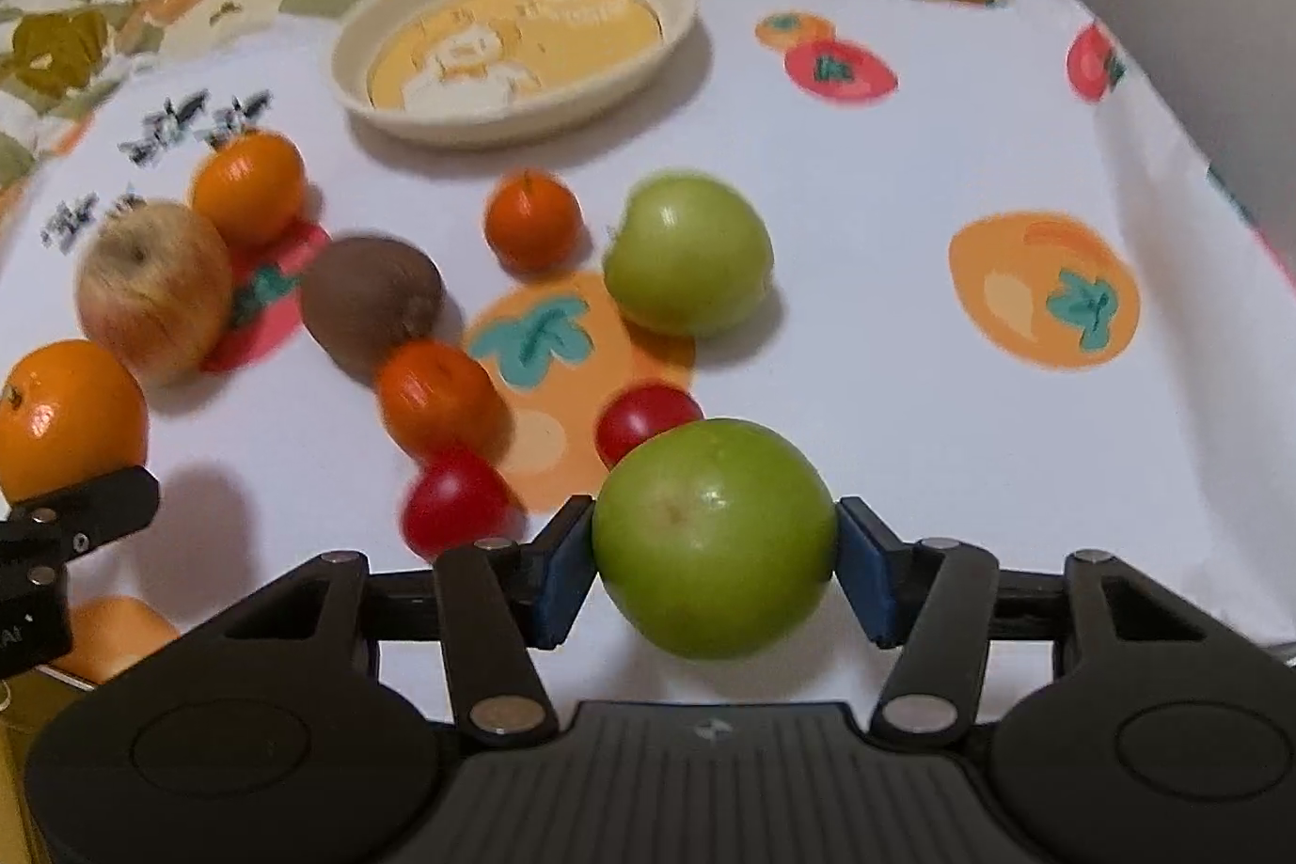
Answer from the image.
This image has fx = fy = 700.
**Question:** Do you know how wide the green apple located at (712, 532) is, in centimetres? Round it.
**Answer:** Roughly 4 centimeters.

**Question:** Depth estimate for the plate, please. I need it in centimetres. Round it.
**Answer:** Roughly 35 centimeters.

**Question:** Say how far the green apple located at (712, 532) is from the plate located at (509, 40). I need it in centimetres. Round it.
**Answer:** Roughly 33 centimeters.

